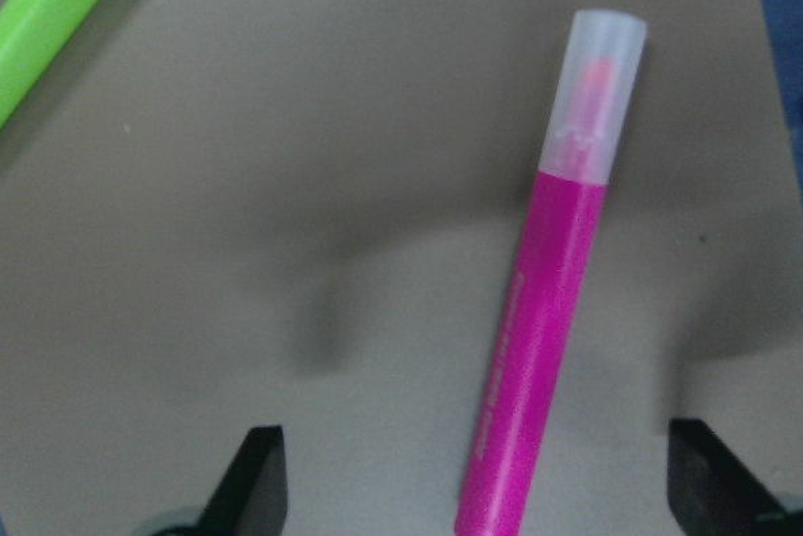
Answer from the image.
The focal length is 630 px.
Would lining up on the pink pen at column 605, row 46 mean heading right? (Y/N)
Y
